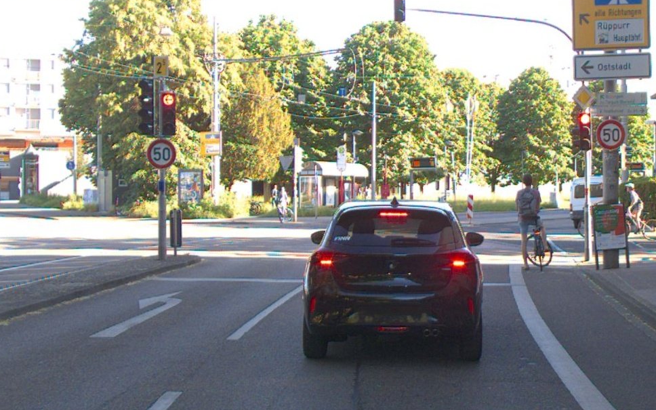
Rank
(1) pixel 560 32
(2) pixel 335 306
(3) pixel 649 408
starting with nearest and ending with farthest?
(3) pixel 649 408 → (2) pixel 335 306 → (1) pixel 560 32

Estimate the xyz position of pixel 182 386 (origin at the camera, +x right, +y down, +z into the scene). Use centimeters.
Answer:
(-116, 139, 891)

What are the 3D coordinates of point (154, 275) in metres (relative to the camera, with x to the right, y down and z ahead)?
(-2.99, 1.16, 19.36)

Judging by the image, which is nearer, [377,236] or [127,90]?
[377,236]

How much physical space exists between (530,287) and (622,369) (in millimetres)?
7983

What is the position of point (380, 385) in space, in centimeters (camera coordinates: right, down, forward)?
(43, 141, 892)

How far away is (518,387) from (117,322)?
5732 mm

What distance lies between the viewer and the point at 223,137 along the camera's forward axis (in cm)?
5985

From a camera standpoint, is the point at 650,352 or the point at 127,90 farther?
the point at 127,90

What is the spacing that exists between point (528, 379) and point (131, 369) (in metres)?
3.47

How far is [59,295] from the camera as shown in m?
15.1

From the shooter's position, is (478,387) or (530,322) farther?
(530,322)

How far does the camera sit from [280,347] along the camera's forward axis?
434 inches

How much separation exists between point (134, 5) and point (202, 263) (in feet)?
137

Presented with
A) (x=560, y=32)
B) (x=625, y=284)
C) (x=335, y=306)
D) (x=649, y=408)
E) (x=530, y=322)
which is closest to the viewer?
(x=649, y=408)

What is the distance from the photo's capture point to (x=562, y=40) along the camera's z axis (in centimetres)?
2176

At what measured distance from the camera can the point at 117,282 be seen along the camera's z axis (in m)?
17.3

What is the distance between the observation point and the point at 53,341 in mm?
11459

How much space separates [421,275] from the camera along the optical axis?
32.3ft

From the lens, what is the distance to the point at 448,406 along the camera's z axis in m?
8.12

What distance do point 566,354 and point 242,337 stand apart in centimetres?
343

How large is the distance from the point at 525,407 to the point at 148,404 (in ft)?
9.13

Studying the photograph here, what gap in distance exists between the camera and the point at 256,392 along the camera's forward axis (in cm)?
865
